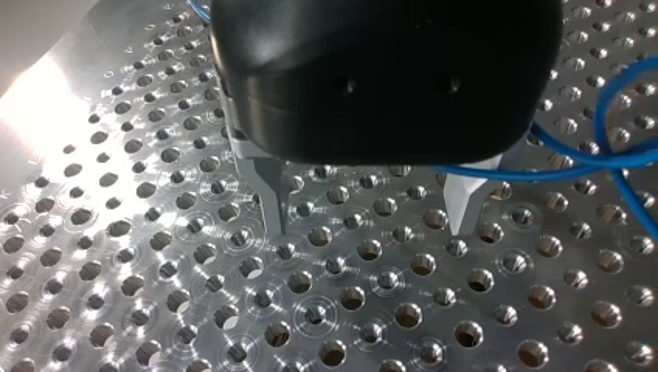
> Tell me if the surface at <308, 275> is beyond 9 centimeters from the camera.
yes
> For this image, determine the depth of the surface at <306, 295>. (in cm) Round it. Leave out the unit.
17
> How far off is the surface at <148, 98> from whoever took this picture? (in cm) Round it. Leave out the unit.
24
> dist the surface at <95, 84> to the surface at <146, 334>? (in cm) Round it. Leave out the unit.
15
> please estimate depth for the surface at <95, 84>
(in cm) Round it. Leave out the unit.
25
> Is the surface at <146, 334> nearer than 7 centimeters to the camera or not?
no
